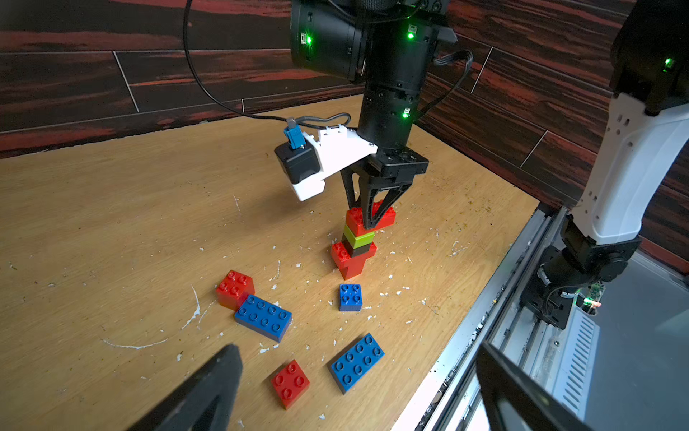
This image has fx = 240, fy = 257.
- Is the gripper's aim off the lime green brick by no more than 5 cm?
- no
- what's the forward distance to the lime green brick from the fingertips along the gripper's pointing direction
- about 21 cm
